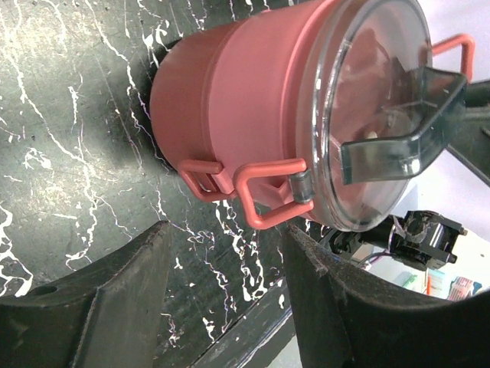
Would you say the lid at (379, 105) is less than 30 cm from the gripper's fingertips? yes
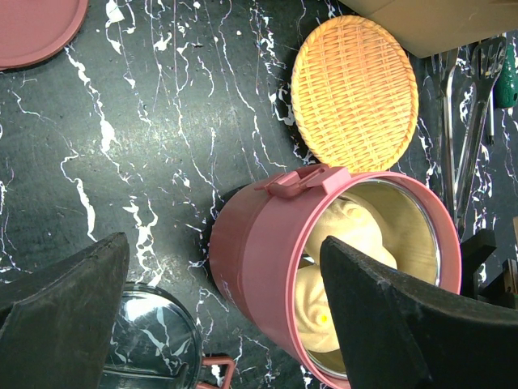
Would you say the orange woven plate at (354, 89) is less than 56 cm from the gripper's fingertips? yes
